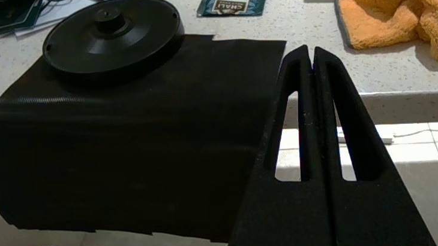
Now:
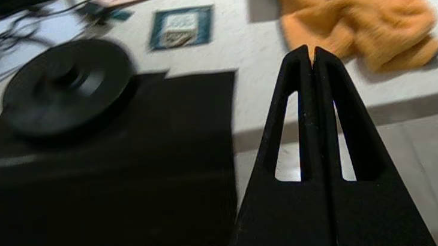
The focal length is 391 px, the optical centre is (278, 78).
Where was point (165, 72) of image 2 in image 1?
[212, 36]
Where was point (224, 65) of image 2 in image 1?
[273, 36]
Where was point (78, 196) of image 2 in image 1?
[101, 144]
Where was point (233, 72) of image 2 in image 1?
[283, 43]
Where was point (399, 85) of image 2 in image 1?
out of view
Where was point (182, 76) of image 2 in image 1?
[230, 40]
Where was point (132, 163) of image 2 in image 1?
[162, 115]
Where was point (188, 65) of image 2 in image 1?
[235, 32]
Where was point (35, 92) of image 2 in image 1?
[78, 35]
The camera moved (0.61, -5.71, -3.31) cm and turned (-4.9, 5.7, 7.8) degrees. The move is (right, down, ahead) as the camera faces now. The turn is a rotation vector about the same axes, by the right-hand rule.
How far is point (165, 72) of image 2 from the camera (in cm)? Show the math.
Match in image 1: (212, 36)
Lens distortion: small
Without the rotation = (212, 36) rotated by (4.9, -5.7, -7.8) degrees = (163, 13)
Parallax in y = 13 − 72 = -59 px
Pixels from centre = 13 − 78 = -65 px
Depth = (focal length × move down − pixels from centre × move ahead) / parallax = (391 × (-5.71) − (-65) × (-3.31)) / (-59) = (-2232.61 − 215.15) / (-59) = -2447.76 / (-59) = 41.5 cm
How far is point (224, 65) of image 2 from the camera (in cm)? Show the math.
Match in image 1: (273, 36)
Lens distortion: small
Without the rotation = (273, 36) rotated by (4.9, -5.7, -7.8) degrees = (226, 5)
Parallax in y = 5 − 65 = -60 px
Pixels from centre = 5 − 78 = -73 px
Depth = (focal length × move down − pixels from centre × move ahead) / parallax = (391 × (-5.71) − (-73) × (-3.31)) / (-60) = (-2232.61 − 241.63) / (-60) = -2474.24 / (-60) = 41.2 cm
